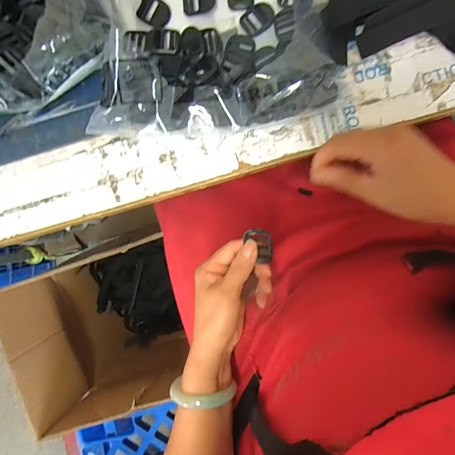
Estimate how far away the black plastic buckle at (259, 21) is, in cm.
33.7
